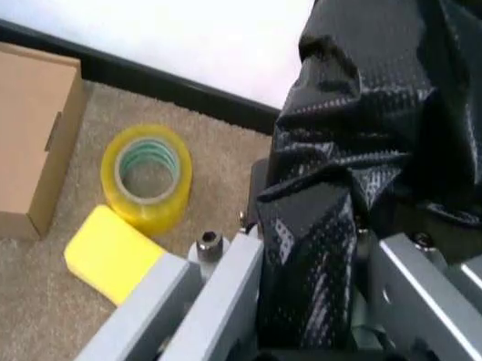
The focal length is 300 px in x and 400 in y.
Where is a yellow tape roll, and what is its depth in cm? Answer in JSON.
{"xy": [140, 142], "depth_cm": 44.0}
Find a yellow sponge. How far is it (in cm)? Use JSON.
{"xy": [108, 253], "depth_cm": 36.4}
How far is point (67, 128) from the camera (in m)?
0.424
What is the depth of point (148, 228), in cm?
39.9
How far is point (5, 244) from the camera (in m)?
0.364
